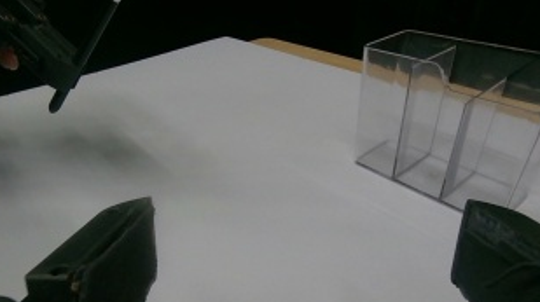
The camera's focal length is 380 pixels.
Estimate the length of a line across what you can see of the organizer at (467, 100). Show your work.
Physical size ≈ 12.2 cm
Opposite edges: (450, 205), (478, 42)
Size in the image = sqrt((478 - 450)^2 + (205 - 42)^2) = 165 px
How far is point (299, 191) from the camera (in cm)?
31.2
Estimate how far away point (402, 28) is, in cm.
148.8
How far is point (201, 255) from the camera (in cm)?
26.0
